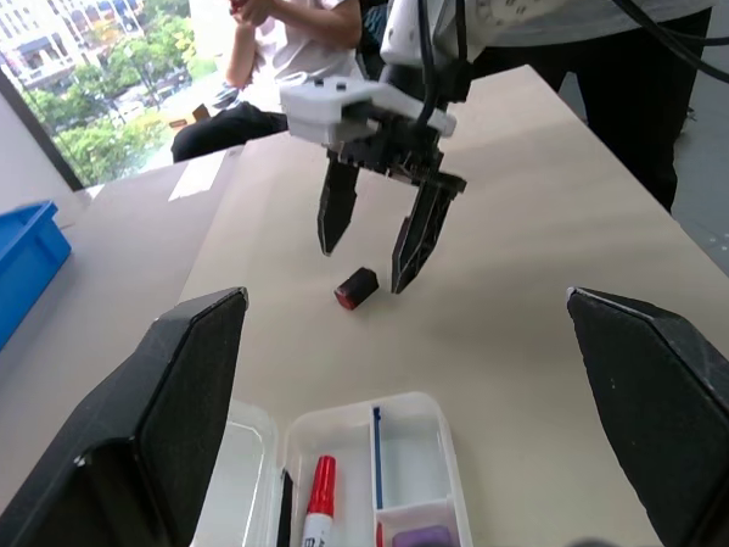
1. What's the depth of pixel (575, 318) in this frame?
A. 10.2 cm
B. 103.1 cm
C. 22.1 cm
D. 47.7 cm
A
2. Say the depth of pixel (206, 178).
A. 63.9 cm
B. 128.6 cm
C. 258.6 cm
A
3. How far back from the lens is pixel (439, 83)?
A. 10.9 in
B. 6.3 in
A
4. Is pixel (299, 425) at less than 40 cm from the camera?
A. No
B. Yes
B
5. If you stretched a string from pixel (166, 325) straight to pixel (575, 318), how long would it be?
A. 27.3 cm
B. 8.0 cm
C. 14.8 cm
B
